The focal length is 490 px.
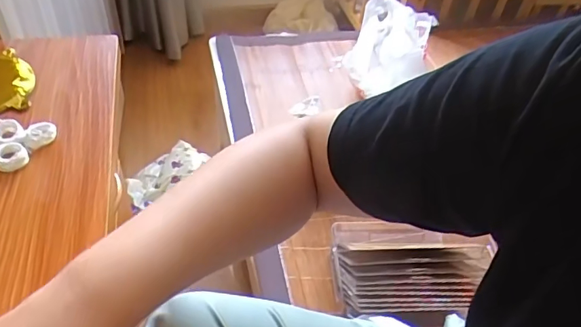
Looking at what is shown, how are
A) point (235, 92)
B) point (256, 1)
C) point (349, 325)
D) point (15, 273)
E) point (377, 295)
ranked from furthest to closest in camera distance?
point (256, 1), point (235, 92), point (377, 295), point (349, 325), point (15, 273)

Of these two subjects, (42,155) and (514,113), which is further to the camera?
(42,155)

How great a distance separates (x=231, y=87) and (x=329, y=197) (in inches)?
27.21

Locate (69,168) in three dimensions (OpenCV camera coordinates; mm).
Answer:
(-204, 5, 450)

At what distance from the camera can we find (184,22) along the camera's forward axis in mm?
2003

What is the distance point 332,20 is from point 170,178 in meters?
1.150

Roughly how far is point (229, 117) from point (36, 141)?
1.996ft

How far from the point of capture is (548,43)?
264 mm

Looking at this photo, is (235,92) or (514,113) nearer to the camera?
(514,113)

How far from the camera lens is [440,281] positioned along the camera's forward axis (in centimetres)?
66.1

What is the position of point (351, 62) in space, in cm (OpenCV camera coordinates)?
(13.0, -21.7, 104.0)

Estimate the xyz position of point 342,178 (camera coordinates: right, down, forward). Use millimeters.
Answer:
(40, 11, 372)

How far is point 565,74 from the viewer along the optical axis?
9.65 inches

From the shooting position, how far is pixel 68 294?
10.84 inches

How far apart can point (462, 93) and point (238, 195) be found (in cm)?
18.8

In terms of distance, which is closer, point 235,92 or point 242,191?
point 242,191

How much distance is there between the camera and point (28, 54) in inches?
22.71

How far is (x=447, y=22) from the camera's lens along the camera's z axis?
4.363 feet

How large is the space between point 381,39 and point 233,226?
0.656 meters

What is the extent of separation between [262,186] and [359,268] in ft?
1.032

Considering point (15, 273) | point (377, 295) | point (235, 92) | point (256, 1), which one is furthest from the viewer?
point (256, 1)

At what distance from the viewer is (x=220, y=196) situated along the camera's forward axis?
386mm

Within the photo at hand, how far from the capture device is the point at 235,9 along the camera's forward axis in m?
2.130
